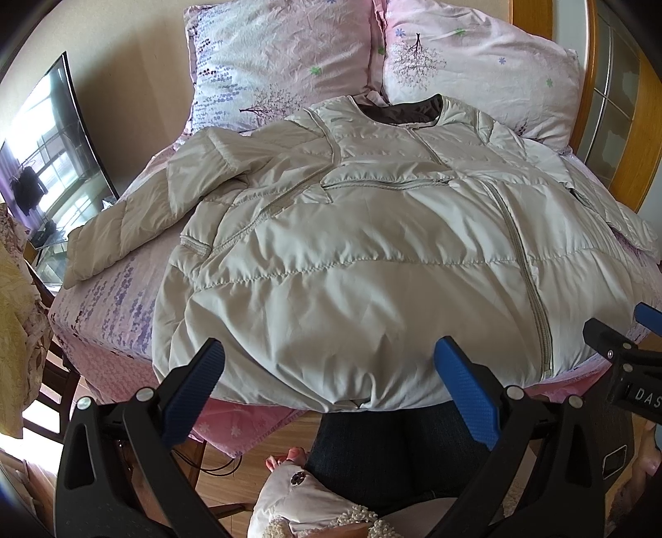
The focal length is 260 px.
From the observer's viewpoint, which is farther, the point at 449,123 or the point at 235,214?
the point at 449,123

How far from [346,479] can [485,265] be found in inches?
11.71

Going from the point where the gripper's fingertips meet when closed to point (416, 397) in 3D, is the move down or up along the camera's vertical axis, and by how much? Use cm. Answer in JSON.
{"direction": "down", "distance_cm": 2.7}

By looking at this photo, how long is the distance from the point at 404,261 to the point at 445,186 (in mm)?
99

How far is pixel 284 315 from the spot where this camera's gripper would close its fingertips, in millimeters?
26

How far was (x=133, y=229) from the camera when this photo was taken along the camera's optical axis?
252 mm

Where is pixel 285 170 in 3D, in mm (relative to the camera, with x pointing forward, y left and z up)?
(263, 48, 111)

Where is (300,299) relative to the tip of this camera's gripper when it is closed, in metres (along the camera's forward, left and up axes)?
(0.005, 0.015, 0.020)

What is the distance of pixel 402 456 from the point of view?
266 millimetres

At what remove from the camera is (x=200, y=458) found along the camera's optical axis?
688 millimetres

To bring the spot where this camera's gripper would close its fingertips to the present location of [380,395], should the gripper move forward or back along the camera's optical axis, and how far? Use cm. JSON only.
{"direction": "back", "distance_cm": 2.3}

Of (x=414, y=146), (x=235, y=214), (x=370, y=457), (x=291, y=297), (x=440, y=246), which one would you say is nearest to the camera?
(x=291, y=297)

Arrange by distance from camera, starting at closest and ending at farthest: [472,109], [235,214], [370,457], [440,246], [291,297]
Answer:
[291,297] < [440,246] < [235,214] < [370,457] < [472,109]

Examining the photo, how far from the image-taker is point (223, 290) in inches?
5.94

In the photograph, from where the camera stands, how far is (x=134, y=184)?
1.330ft

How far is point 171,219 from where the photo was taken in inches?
10.30

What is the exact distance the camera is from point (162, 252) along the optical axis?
25.4cm

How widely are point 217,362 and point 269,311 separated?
1.68 inches

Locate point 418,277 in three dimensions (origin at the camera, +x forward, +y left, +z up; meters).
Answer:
(0.142, -0.051, -0.003)

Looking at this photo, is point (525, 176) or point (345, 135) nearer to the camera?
point (525, 176)

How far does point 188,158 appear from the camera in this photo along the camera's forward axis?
30.4cm

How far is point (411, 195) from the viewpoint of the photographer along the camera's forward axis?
0.645 feet

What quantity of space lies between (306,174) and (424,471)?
15.07 inches

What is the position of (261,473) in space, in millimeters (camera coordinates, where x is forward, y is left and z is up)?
(635, 229, -676)

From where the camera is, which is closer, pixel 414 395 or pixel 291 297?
pixel 414 395

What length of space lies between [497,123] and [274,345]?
58.5 centimetres

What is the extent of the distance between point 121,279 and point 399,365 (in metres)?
0.310
